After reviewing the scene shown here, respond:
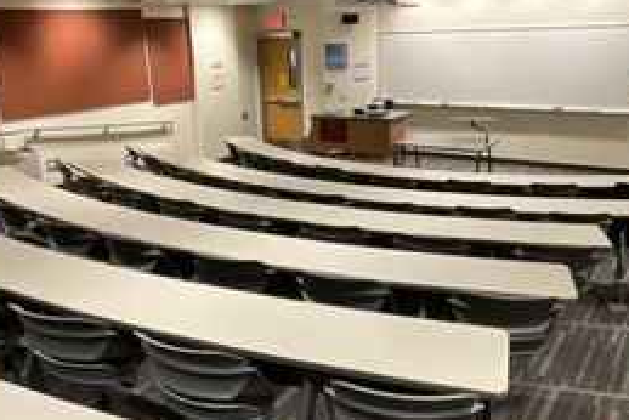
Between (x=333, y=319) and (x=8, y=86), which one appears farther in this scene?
(x=8, y=86)

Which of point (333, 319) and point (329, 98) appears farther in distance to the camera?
point (329, 98)

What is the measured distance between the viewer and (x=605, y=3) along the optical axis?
923cm

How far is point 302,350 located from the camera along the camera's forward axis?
87.2 inches

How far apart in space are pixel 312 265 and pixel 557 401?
166cm

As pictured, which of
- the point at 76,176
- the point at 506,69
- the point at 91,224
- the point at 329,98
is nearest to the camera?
the point at 91,224

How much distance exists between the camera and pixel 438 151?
10535 mm

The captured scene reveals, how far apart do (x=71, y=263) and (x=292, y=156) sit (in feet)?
14.4

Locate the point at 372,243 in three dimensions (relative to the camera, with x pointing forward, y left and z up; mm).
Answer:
(4088, -398, -259)

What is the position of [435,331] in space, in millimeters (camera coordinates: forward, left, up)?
(2341, -487, -501)

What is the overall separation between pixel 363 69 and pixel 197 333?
9752mm

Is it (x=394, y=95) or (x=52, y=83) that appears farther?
(x=394, y=95)

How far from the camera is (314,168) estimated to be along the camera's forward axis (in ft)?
22.6

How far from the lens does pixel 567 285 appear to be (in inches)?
114

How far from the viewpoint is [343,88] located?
11888 millimetres

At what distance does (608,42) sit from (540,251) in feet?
22.1

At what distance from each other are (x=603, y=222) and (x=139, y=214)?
3521 mm

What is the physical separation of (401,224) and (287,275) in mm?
1079

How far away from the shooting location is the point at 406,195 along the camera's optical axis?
17.0ft

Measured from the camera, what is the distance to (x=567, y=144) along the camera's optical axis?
9.98 m

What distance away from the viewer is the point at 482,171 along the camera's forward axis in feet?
33.0

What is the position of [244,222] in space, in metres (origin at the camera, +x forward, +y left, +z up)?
(4.52, 0.54, -0.12)

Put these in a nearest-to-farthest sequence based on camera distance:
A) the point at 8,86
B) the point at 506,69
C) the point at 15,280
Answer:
the point at 15,280 → the point at 8,86 → the point at 506,69
